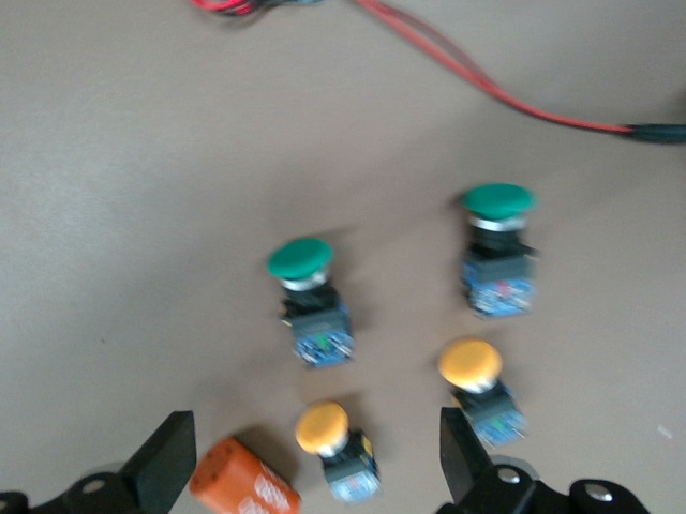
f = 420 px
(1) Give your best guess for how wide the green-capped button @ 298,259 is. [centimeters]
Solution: It's about 3.7 cm across.
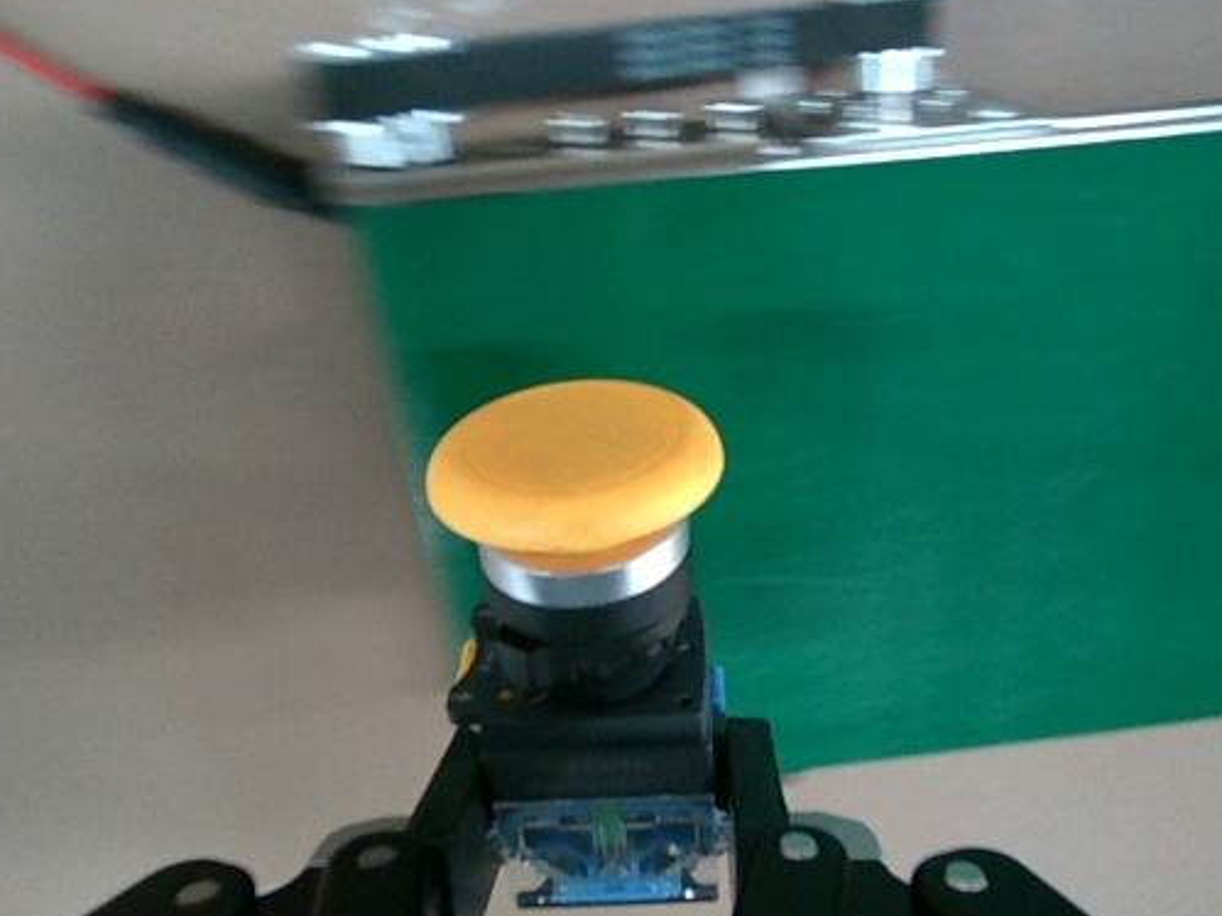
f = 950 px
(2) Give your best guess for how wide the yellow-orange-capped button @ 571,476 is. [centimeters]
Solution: It's about 3.9 cm across.
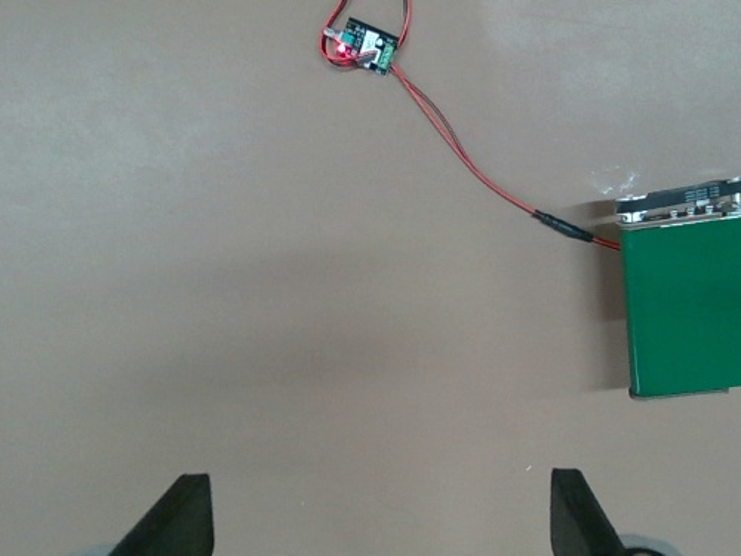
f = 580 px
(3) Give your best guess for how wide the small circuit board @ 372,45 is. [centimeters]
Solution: It's about 3.2 cm across.
